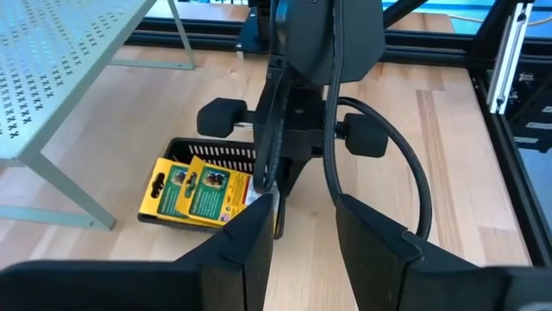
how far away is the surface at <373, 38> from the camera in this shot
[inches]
6.7 inches

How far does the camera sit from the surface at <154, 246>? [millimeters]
326 millimeters

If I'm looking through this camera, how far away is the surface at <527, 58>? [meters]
0.462 meters

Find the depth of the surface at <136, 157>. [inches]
15.8 inches

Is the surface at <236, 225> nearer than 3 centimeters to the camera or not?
nope

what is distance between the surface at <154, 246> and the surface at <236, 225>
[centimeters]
29.6 centimeters

